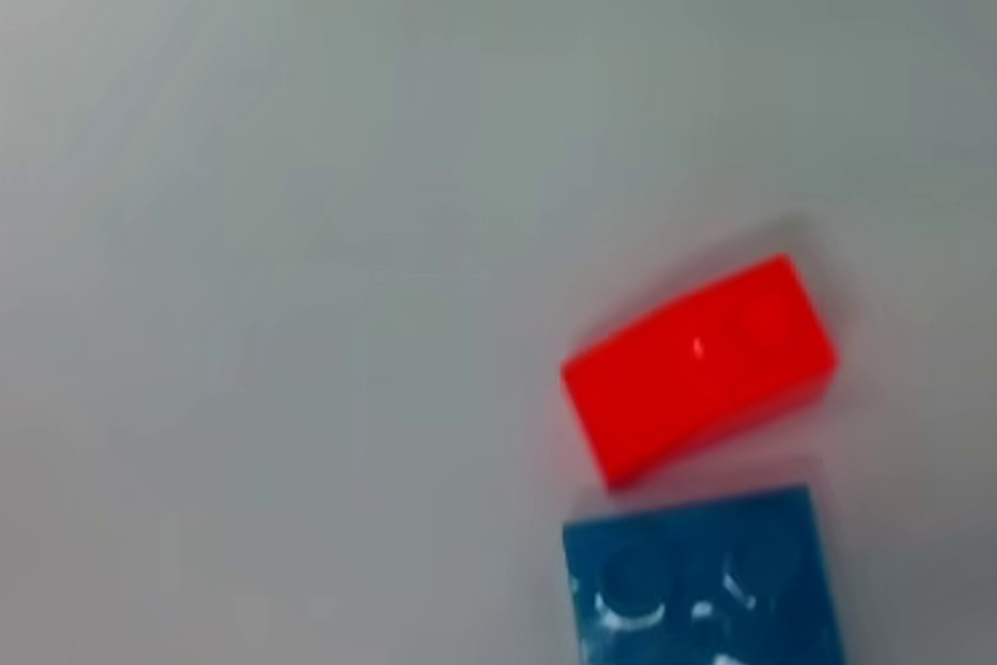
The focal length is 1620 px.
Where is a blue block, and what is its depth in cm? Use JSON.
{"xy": [711, 658], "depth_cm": 19.0}
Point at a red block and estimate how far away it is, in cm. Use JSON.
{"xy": [741, 349], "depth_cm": 19.7}
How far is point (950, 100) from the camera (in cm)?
22.2
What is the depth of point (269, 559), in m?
0.203
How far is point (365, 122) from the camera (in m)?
0.223
